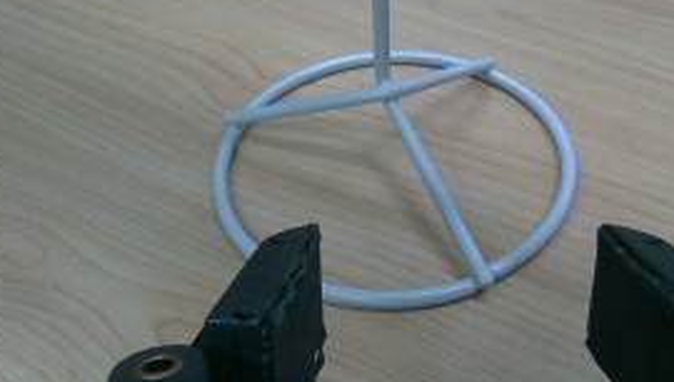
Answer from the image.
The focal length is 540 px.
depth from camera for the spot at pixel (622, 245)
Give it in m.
Estimated at 0.087 metres.
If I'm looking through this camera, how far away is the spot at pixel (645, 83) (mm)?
That's 224 millimetres.
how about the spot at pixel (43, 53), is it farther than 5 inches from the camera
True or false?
True.
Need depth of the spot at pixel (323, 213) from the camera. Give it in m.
Looks like 0.193 metres.
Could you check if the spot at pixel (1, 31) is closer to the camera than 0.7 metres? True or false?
True.
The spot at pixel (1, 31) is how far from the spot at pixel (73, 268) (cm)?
I get 17.5 centimetres.
